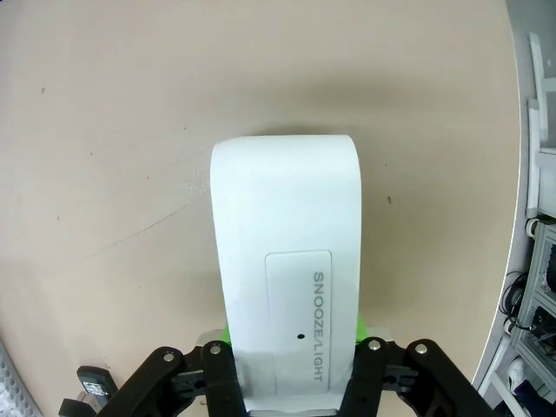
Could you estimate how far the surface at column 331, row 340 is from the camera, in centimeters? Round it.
I'd say 11 centimeters.
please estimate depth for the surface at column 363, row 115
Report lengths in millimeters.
It's 157 millimeters away.
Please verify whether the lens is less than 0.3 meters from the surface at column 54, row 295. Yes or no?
yes
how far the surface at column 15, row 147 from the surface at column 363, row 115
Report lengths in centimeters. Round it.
roughly 23 centimeters
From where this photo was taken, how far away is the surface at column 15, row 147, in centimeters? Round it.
About 16 centimeters from the camera.
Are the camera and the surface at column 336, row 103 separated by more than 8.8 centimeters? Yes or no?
yes
